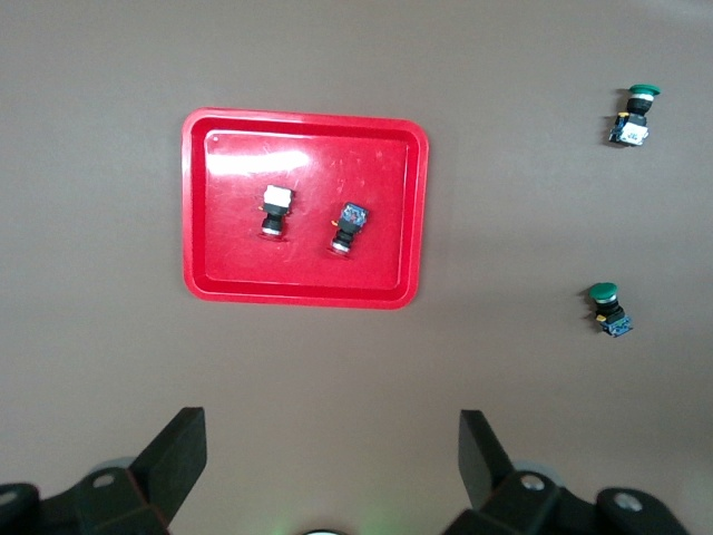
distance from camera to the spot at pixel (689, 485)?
73.8 centimeters
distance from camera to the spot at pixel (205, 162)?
60.8 centimeters
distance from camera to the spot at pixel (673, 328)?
68.5 centimeters
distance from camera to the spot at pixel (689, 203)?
64.9 centimeters
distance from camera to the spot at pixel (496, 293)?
66.3 centimeters
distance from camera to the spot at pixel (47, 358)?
65.2 centimeters
